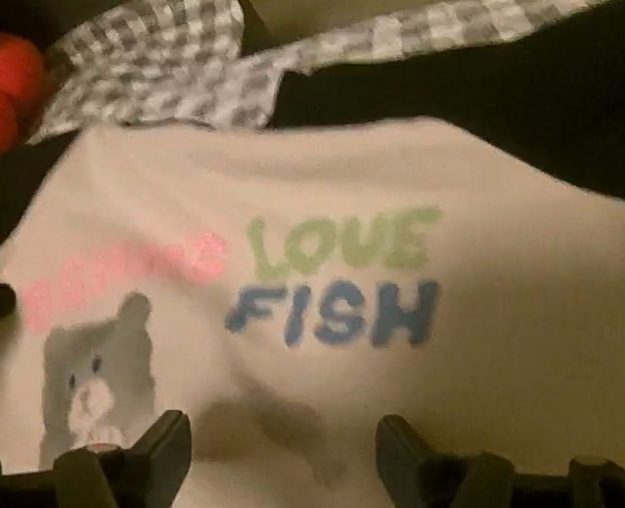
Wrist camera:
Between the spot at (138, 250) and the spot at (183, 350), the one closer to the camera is the spot at (183, 350).
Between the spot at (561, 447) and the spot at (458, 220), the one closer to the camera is the spot at (561, 447).
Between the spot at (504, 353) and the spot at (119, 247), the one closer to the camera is the spot at (504, 353).
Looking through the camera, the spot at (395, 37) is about 29.0 centimeters away.
